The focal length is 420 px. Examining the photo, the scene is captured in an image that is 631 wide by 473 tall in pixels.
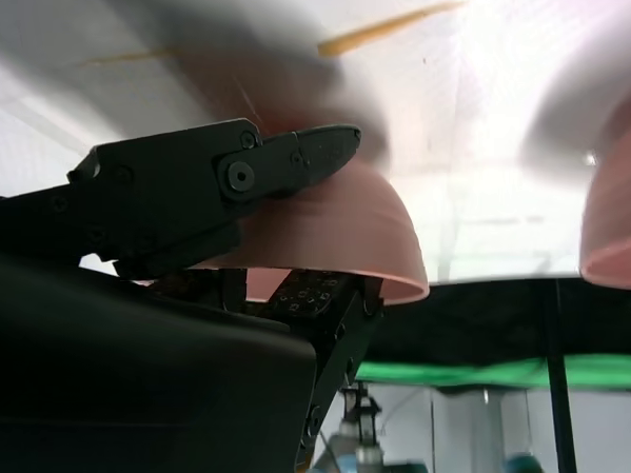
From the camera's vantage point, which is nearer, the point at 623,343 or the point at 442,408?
the point at 623,343

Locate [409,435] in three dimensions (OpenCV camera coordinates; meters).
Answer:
(0.400, 0.850, 1.755)

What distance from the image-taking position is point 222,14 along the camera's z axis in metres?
0.12

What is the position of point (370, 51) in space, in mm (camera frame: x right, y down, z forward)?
(18, -60, 133)

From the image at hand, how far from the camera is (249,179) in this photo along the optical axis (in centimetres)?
9.3

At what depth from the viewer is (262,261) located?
114mm

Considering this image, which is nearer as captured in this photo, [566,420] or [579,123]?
[579,123]

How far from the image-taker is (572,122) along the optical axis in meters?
0.17

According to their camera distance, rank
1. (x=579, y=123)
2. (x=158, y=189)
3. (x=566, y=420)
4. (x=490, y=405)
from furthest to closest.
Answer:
1. (x=490, y=405)
2. (x=566, y=420)
3. (x=579, y=123)
4. (x=158, y=189)

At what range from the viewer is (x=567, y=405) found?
2.695 feet

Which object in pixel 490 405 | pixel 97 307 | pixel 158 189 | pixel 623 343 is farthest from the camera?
pixel 490 405

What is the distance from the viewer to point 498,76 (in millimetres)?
143

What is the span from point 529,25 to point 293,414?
126 mm

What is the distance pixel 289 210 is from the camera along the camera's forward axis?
12.0 cm

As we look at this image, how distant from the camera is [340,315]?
0.370 feet

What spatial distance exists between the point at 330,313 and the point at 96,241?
61mm

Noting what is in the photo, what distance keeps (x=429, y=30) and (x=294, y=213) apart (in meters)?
0.07

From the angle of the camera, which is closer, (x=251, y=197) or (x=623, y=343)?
(x=251, y=197)

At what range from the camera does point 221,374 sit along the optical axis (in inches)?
2.72

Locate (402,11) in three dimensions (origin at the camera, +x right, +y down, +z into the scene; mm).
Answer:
(25, -65, 118)

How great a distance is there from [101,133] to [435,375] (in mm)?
884

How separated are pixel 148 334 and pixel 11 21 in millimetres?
122

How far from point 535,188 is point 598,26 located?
0.12 m
